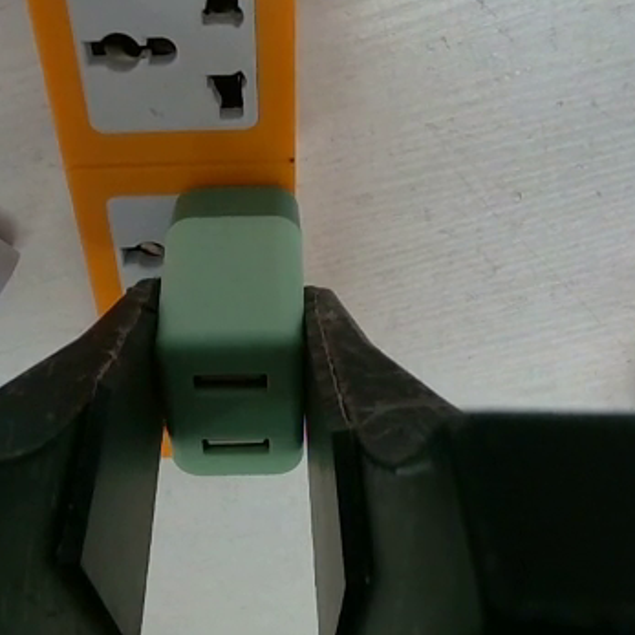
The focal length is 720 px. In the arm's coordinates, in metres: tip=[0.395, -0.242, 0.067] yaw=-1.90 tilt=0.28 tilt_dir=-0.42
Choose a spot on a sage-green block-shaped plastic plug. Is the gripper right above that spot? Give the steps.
Sage-green block-shaped plastic plug: pixel (231, 282)
Spot straight below the gripper: (238, 301)
Gap right in the picture ≈ 0.000 m
Gap up in the picture ≈ 0.013 m
Picture right, in the arm's axes = (cos(yaw), sin(yaw)) = (cos(-1.90), sin(-1.90)) = (-0.323, -0.946)
Picture up, in the arm's axes = (-sin(yaw), cos(yaw)) = (0.946, -0.323)
Move = gap right × picture right + gap up × picture up = 0.000 × (-0.323, -0.946) + 0.013 × (0.946, -0.323) = (0.012, -0.004) m
Goal = tip + move = (0.395, -0.242) + (0.012, -0.004) = (0.407, -0.246) m
Length of the move = √(0.012² + (-0.004)²) = 0.013 m
Lined up (within 0.02 m)? 0.013 < 0.02, so yes
